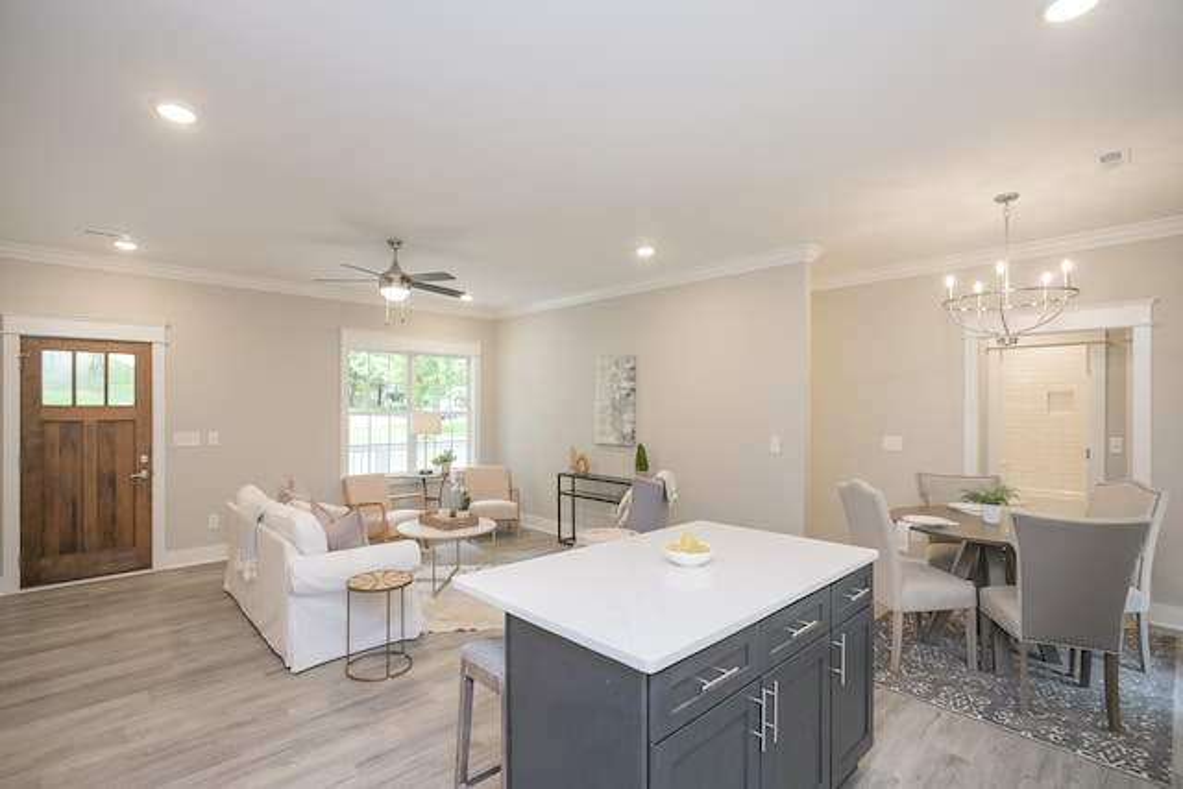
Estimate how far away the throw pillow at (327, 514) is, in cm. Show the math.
Edge pixels: (310, 504), (349, 513)
True size ≈ 27.1 cm
Size in the image = √((349 − 310)² + (513 − 504)²) = 40 px
Focal length ≈ 560 px
Depth = focal length × true size ÷ size in the image = 560 × 27.1 ÷ 40 = 379.4 cm
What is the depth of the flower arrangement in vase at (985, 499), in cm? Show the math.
Edge pixels: (968, 489), (999, 522)
True size ≈ 29.3 cm
Size in the image = √((999 − 968)² + (522 − 489)²) = 45 px
Depth = focal length × true size ÷ size in the image = 560 × 29.3 ÷ 45 = 364.6 cm
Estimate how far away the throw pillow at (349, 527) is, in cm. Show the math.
Edge pixels: (325, 533), (366, 525)
True size ≈ 26.8 cm
Size in the image = √((366 − 325)² + (533 − 525)²) = 42 px
Depth = focal length × true size ÷ size in the image = 560 × 26.8 ÷ 42 = 357.3 cm
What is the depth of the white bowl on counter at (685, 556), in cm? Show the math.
Edge pixels: (665, 554), (711, 558)
True size ≈ 17.2 cm
Size in the image = √((711 − 665)² + (558 − 554)²) = 46 px
Depth = focal length × true size ÷ size in the image = 560 × 17.2 ÷ 46 = 209.4 cm
